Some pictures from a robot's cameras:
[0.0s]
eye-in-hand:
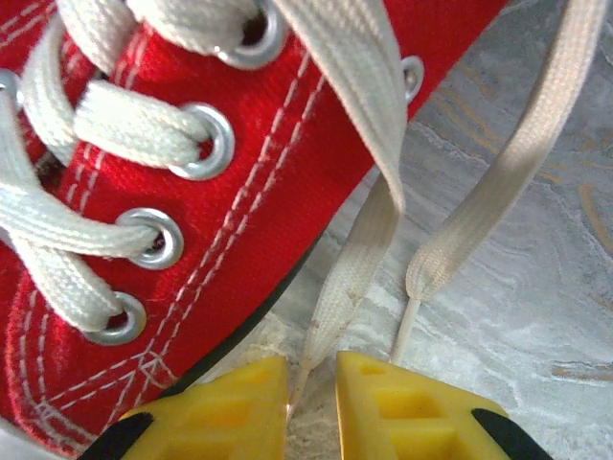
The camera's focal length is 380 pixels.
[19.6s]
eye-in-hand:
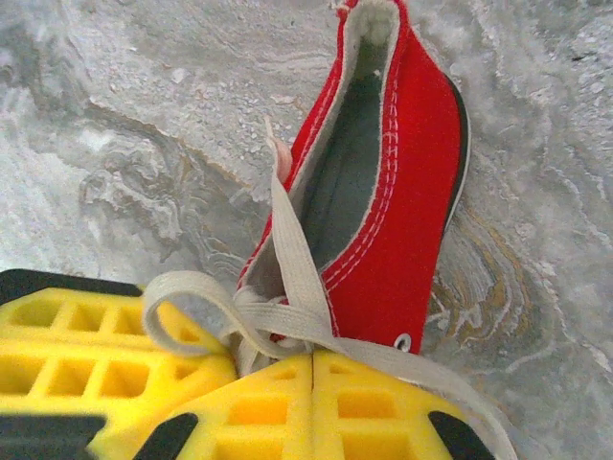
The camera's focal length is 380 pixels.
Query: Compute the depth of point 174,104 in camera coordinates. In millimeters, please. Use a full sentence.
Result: In this image, the depth of point 174,104 is roughly 231 mm.
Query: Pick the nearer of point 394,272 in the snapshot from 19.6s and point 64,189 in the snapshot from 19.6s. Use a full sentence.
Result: Of the two, point 394,272 in the snapshot from 19.6s and point 64,189 in the snapshot from 19.6s, the one nearest the camera is point 394,272 in the snapshot from 19.6s.
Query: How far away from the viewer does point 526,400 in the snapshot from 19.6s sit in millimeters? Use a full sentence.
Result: Relative to the camera, point 526,400 in the snapshot from 19.6s sits at a depth of 134 mm.
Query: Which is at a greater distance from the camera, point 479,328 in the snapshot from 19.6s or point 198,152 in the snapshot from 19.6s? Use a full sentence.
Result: Given point 479,328 in the snapshot from 19.6s and point 198,152 in the snapshot from 19.6s, the farther one from the lens is point 198,152 in the snapshot from 19.6s.
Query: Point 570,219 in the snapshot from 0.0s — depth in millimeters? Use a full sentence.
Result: From the look of it, point 570,219 in the snapshot from 0.0s is 99 mm from the camera.
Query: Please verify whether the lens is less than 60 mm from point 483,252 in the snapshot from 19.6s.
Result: nope
